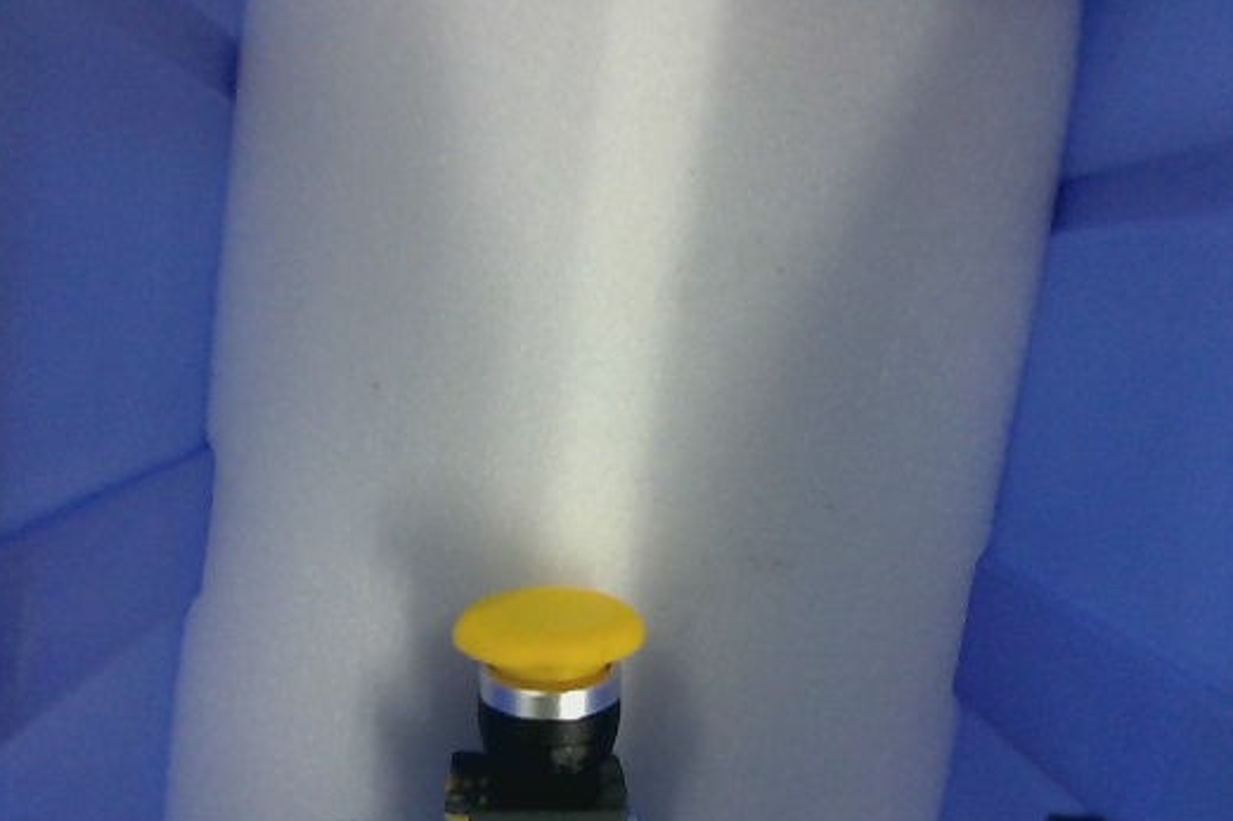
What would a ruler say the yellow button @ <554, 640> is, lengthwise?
~38 millimeters
